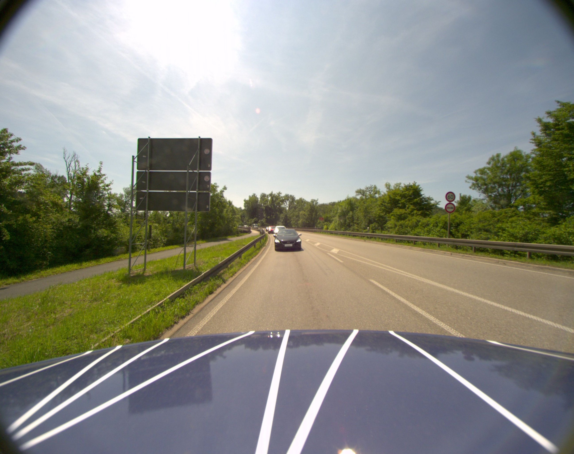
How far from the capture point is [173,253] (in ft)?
47.0

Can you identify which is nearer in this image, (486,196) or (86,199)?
(86,199)

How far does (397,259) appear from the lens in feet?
32.3

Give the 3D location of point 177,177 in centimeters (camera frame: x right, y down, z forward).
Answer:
(-425, -200, 774)

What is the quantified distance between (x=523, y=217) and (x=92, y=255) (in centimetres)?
2343

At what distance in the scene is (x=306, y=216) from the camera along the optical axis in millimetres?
69644

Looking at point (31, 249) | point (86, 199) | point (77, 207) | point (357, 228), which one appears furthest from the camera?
point (357, 228)

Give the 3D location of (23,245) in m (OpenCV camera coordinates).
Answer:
(-11.15, 0.66, 8.48)

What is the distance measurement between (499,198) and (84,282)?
45.0 m

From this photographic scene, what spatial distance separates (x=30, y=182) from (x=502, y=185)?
4901 cm

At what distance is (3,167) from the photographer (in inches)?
304

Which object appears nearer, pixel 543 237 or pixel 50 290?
pixel 50 290

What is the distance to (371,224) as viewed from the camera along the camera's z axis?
23828 millimetres

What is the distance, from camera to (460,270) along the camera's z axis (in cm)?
722

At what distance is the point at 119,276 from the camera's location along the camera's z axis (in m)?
7.66

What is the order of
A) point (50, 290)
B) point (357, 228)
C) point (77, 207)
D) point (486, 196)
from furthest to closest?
1. point (486, 196)
2. point (357, 228)
3. point (77, 207)
4. point (50, 290)

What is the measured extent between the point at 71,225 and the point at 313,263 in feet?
41.7

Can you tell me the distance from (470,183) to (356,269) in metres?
39.9

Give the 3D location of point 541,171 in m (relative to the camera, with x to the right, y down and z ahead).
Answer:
(11.03, -2.51, 8.78)

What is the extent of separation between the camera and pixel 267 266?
8.58 m

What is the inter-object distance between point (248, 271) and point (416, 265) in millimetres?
6832

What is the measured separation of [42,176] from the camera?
980 cm

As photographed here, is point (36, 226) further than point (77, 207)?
No
